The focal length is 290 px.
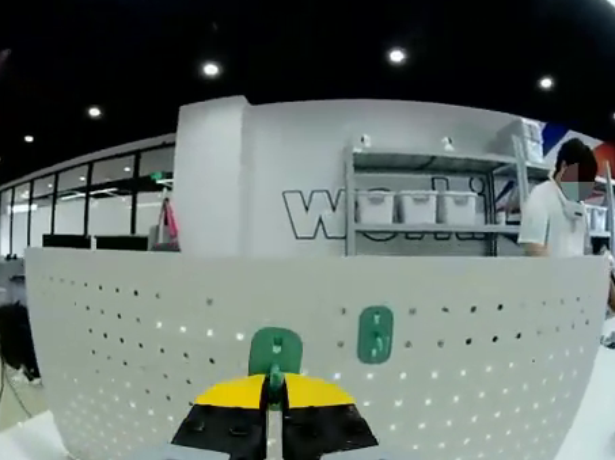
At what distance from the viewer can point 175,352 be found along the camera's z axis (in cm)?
21.4

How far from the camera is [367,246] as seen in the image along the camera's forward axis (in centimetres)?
249.6

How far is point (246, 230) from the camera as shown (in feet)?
8.561

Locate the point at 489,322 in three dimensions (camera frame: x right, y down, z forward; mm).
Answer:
(145, 69, 184)

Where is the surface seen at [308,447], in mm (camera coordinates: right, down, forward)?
(2, 55, 58)

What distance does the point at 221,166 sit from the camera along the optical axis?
2508mm

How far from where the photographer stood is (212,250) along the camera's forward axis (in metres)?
2.459

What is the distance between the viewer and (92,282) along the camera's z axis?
229 mm

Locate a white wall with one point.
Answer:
[433,185]

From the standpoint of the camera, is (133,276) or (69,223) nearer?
(133,276)

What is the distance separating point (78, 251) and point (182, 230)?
8.014 ft

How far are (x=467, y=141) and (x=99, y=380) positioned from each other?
10.626 feet

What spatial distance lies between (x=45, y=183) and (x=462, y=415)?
20.154 ft

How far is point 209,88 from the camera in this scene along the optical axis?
2776 mm

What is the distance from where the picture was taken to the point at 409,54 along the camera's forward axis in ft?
7.554

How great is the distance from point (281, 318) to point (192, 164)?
8.738 ft

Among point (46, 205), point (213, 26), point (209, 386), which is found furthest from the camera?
point (46, 205)

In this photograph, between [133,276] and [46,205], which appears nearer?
[133,276]
